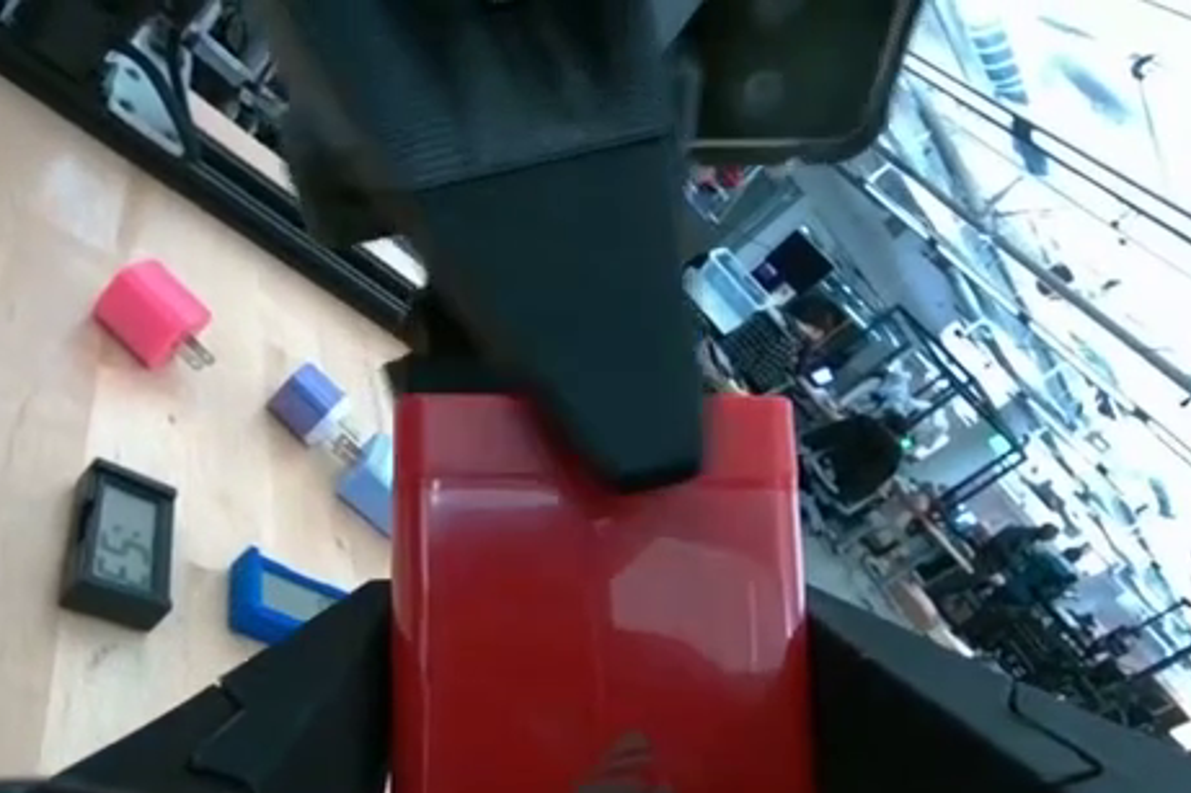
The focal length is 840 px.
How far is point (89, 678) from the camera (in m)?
0.272
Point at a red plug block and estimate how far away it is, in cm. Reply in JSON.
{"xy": [148, 311], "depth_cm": 38.7}
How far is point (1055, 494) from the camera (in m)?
4.421
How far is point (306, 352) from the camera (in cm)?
53.1
